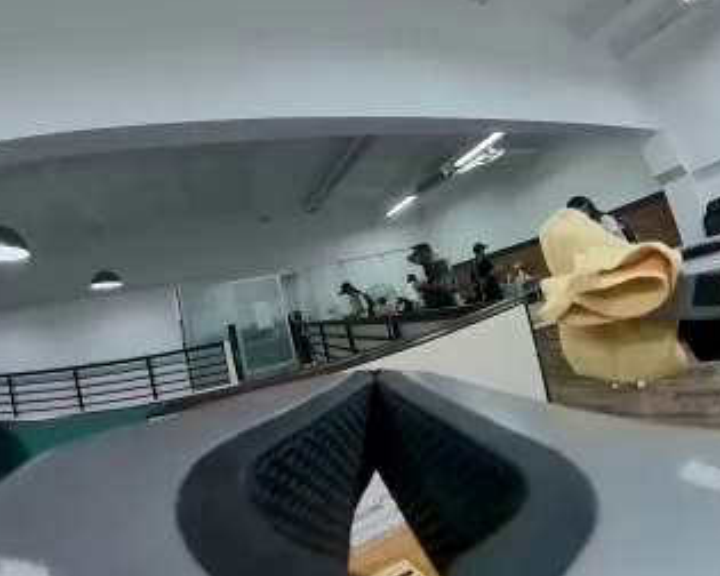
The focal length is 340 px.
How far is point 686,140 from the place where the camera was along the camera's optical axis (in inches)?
118.42

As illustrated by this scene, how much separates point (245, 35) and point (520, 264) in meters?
4.895

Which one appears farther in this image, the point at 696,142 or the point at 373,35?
the point at 696,142

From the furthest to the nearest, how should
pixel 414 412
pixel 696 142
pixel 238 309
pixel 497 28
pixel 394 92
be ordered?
pixel 238 309, pixel 696 142, pixel 497 28, pixel 394 92, pixel 414 412

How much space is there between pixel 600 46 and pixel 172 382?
782.8cm

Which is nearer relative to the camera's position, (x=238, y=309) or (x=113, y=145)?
(x=113, y=145)

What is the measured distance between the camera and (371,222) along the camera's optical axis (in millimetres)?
5851

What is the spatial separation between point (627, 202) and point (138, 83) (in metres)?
5.490

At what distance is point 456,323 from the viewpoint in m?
1.623

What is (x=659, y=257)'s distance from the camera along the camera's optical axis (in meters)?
0.156

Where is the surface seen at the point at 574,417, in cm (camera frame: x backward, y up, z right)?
(-7.2, -3.2, 4.9)

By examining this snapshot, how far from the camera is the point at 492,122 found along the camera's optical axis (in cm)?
209.2

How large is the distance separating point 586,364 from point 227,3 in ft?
7.129

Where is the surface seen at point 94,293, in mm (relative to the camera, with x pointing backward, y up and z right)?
(-4830, -264, -4156)

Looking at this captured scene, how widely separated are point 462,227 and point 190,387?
517.8cm

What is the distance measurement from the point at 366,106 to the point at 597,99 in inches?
107.46

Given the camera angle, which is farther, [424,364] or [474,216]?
[474,216]

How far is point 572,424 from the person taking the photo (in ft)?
0.230

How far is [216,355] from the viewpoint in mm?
5737

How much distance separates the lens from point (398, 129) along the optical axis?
1.877 metres

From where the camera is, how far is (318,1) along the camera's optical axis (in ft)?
5.370

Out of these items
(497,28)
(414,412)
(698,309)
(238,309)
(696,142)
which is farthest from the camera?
(238,309)

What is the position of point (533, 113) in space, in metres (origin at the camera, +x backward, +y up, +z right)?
(-2.223, 1.306, 1.348)
